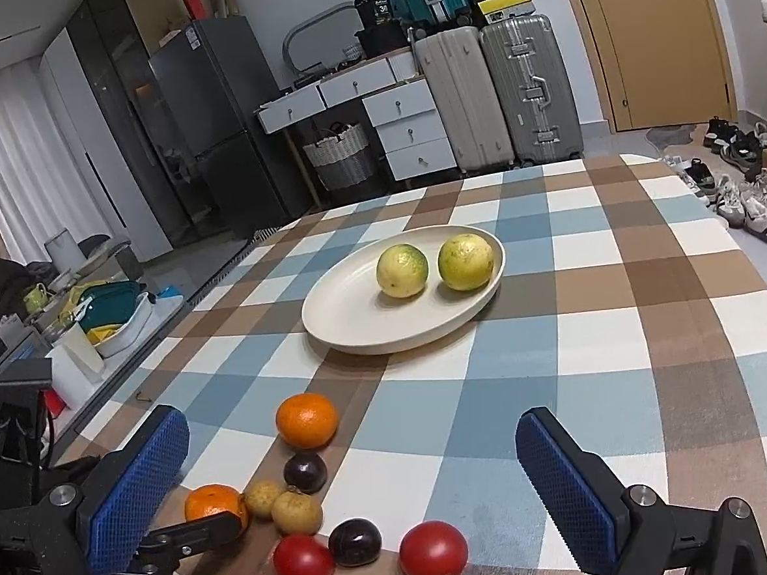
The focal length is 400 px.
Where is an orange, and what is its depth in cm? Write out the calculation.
Location: (306, 420)
Opposite edges: (275, 420), (338, 420)
Apparent size = 338 - 275 = 63 px
Actual size ~ 4.2 cm
Depth = focal length * actual size / apparent size = 400 * 4.2 / 63 = 26.7 cm
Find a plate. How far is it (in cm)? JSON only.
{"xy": [346, 311], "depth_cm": 40.0}
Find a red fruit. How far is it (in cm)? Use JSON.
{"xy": [432, 549], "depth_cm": 14.8}
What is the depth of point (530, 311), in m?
0.296
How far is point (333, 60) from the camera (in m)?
2.141
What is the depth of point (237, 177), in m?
2.368
